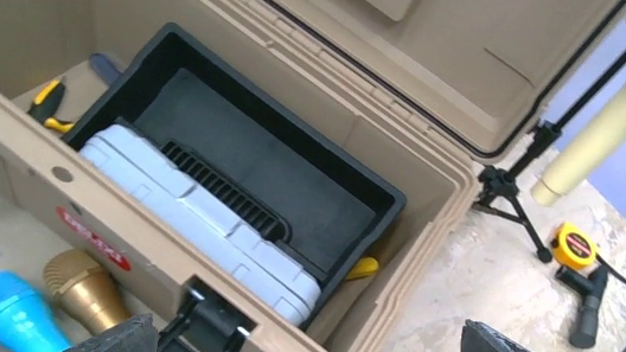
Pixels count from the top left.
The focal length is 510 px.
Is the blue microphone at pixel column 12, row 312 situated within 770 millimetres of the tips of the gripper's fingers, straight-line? yes
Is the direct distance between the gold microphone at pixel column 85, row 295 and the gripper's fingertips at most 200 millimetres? no
